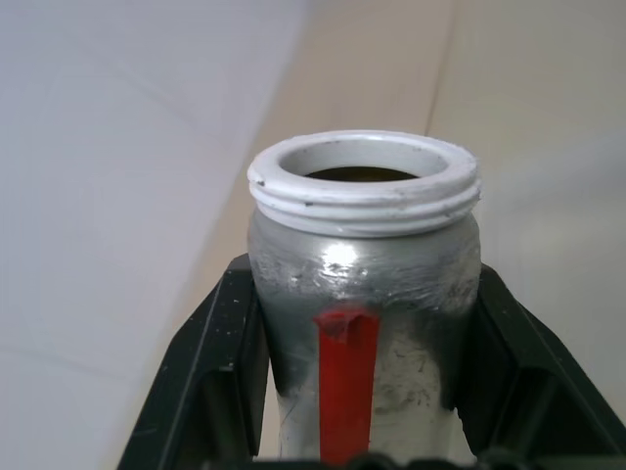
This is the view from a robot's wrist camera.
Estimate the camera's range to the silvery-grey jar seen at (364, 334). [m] That's 0.059 metres.
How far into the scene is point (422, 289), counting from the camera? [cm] Close to 5.9 centimetres.
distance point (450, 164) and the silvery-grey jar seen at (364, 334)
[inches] 1.3 inches
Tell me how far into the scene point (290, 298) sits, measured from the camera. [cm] Around 6.4 centimetres.
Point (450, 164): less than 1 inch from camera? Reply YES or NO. NO.
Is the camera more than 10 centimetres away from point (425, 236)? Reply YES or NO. NO.
